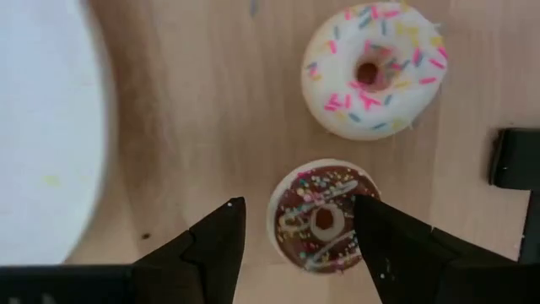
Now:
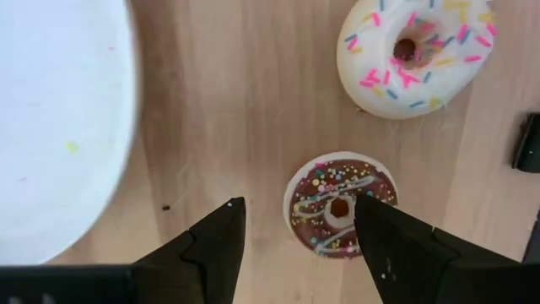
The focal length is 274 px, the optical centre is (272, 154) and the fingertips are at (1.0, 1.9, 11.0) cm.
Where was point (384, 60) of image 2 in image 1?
[344, 85]
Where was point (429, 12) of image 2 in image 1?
[382, 38]
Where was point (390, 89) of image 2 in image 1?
[352, 113]
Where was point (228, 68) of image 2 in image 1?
[200, 98]
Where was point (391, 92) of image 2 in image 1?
[353, 115]
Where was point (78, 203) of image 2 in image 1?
[55, 236]
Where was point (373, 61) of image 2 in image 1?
[333, 86]
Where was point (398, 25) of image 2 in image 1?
[355, 52]
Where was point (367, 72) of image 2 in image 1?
[329, 97]
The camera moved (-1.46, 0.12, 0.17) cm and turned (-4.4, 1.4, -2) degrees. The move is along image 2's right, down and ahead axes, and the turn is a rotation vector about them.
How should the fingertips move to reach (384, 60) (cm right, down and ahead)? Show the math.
Match in image 1: (344, 85)
Lens distortion: small
Without the rotation = (344, 85) rotated by (4.4, -1.4, 2) degrees = (341, 65)
Parallax in x = 341 - 384 = -43 px
Pixels from centre = 341 - 272 = 69 px
Depth = (focal length × move right - pixels from centre × move ahead) / parallax = (274 × (-1.46) - 69 × 0.17) / (-43) = (-400.04 - 11.73) / (-43) = -411.77 / (-43) = 9.6 cm
Right of the camera = (x - centre x) × depth / focal length = (384 - 272) × 9.6 / 274 = 3.9 cm
Down from the camera = (y - centre y) × depth / focal length = (60 - 154) × 9.6 / 274 = -3.3 cm
From the fingertips = (right, down, depth) - fingertips = (3.9, -3.3, 9.6) - (1.0, 1.9, 11.0) = (2.9, -5.2, -1.4) cm
Between the fingers? no
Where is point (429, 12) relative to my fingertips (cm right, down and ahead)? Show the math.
Match in image 1: (382, 38)
Lens distortion: small
Without the rotation = (382, 38) rotated by (4.4, -1.4, 2) degrees = (383, 18)
Parallax in x = 383 - 429 = -46 px
Pixels from centre = 383 - 272 = 111 px
Depth = (focal length × move right - pixels from centre × move ahead) / parallax = (274 × (-1.46) - 111 × 0.17) / (-46) = (-400.04 - 18.87) / (-46) = -418.91 / (-46) = 9.1 cm
Right of the camera = (x - centre x) × depth / focal length = (429 - 272) × 9.1 / 274 = 5.2 cm
Down from the camera = (y - centre y) × depth / focal length = (12 - 154) × 9.1 / 274 = -4.7 cm
From the fingertips = (right, down, depth) - fingertips = (5.2, -4.7, 9.1) - (1.0, 1.9, 11.0) = (4.2, -6.6, -1.9) cm
Between the fingers? no
